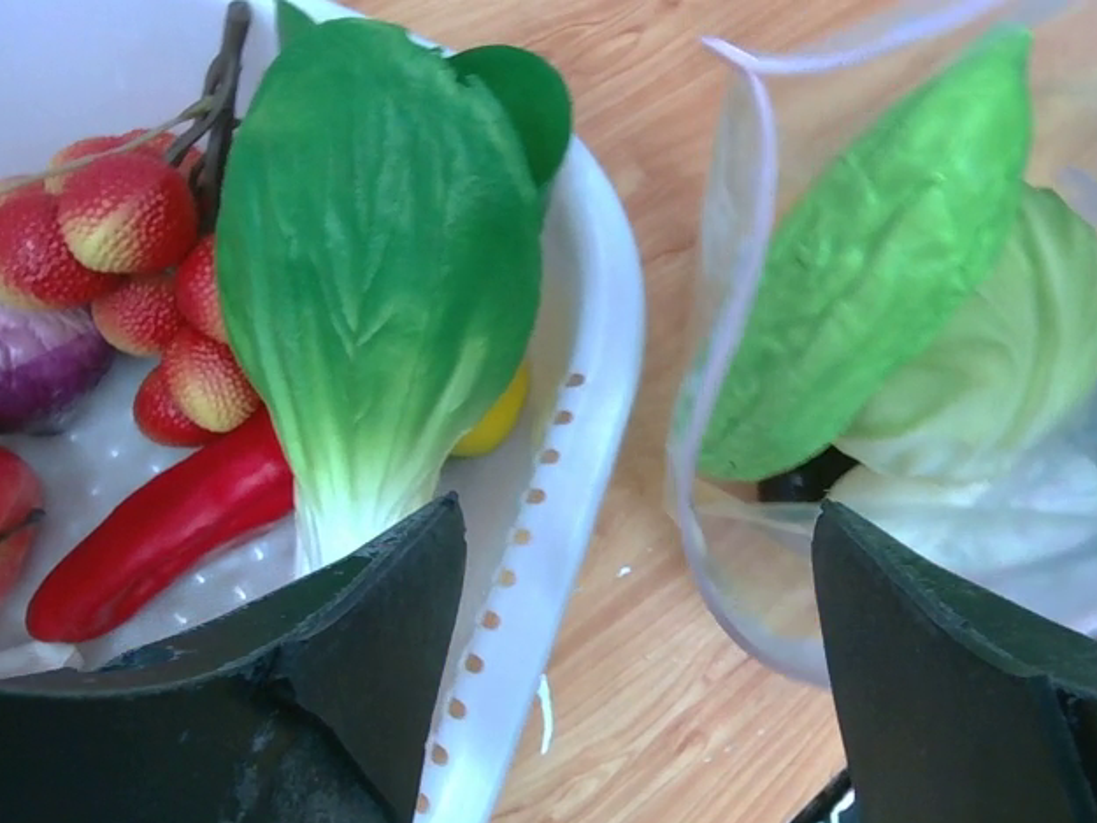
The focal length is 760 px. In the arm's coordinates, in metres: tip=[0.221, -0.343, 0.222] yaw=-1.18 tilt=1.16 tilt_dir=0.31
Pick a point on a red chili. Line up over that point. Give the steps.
Red chili: pixel (151, 536)
Where the gripper would land: (598, 548)
Offset right in the image ≈ -0.155 m
Offset up in the image ≈ 0.011 m
Image right, in the arm's axes = (cos(yaw), sin(yaw)) = (cos(-1.18), sin(-1.18)) = (0.381, -0.925)
Image up, in the arm's axes = (-sin(yaw), cos(yaw)) = (0.925, 0.381)
Move = offset right · image right + offset up · image up = -0.155 · (0.381, -0.925) + 0.011 · (0.925, 0.381) = (-0.049, 0.148) m
Goal = tip + move = (0.221, -0.343) + (-0.049, 0.148) = (0.172, -0.195) m
Length of the move = √((-0.049)² + 0.148²) = 0.156 m
Lined up before moving (within 0.02 m)? 0.156 ≥ 0.02, so no
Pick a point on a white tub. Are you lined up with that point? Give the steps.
White tub: pixel (608, 334)
Where the gripper would land: (598, 548)
Offset right in the image ≈ 0.001 m
Offset up in the image ≈ 0.061 m
Image right, in the arm's axes = (cos(yaw), sin(yaw)) = (cos(-1.18), sin(-1.18)) = (0.381, -0.925)
Image up, in the arm's axes = (-sin(yaw), cos(yaw)) = (0.925, 0.381)
Move = offset right · image right + offset up · image up = 0.001 · (0.381, -0.925) + 0.061 · (0.925, 0.381) = (0.057, 0.022) m
Goal = tip + move = (0.221, -0.343) + (0.057, 0.022) = (0.278, -0.321) m
Length of the move = √(0.057² + 0.022²) = 0.061 m
Lined up (within 0.02 m)? 0.061 ≥ 0.02, so no
